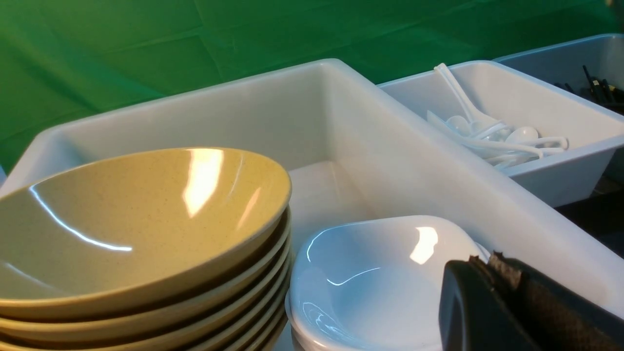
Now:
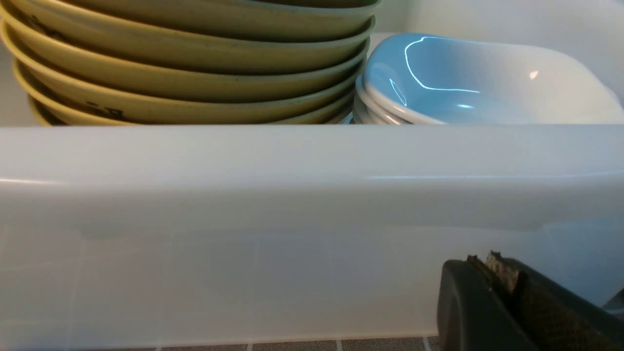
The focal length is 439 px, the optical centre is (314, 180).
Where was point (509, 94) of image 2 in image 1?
[406, 261]
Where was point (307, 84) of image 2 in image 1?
[238, 331]
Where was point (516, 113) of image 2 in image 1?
[415, 279]
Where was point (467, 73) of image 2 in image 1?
[368, 252]
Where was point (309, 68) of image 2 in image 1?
[235, 319]
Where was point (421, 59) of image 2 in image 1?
[328, 254]
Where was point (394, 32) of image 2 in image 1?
[311, 164]
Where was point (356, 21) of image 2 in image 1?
[263, 266]
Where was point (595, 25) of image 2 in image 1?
[454, 183]
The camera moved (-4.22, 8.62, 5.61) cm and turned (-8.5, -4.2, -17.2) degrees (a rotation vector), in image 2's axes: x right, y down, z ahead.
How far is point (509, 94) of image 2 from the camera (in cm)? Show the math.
In image 1: (406, 261)
Lens distortion: small
Without the rotation = (406, 261) rotated by (8.5, 4.2, 17.2) degrees = (419, 225)
Parallax in y = 225 - 94 = 131 px
Pixels from centre = 225 - 180 = 45 px
Depth = (focal length * move down - pixels from centre * move ahead) / parallax = (439 * 8.62 - 45 * 5.61) / 131 = (3784.18 - 252.45) / 131 = 3531.73 / 131 = 27.0 cm
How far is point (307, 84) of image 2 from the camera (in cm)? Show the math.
In image 1: (238, 331)
Lens distortion: small
Without the rotation = (238, 331) rotated by (8.5, 4.2, 17.2) degrees = (243, 238)
Parallax in y = 238 - 84 = 154 px
Pixels from centre = 238 - 180 = 58 px
Depth = (focal length * move down - pixels from centre * move ahead) / parallax = (439 * 8.62 - 58 * 5.61) / 154 = (3784.18 - 325.38) / 154 = 3458.8 / 154 = 22.5 cm
